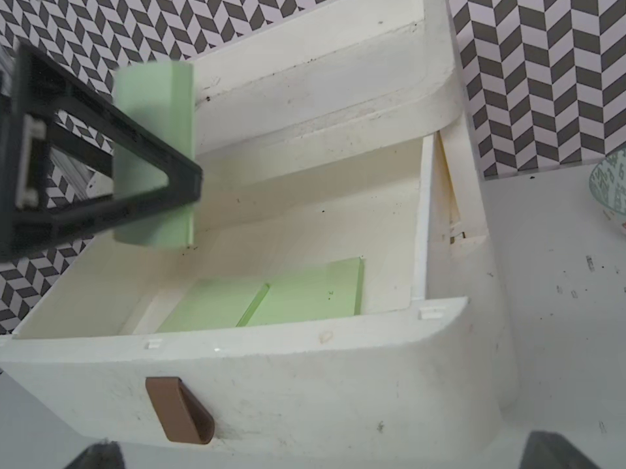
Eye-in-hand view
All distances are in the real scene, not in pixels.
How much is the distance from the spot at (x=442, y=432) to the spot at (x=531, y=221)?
Approx. 37.2 centimeters
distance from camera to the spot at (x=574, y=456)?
Approx. 8.8 centimeters
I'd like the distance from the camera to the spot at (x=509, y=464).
Approx. 32.4 centimeters
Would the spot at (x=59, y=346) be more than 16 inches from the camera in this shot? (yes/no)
No
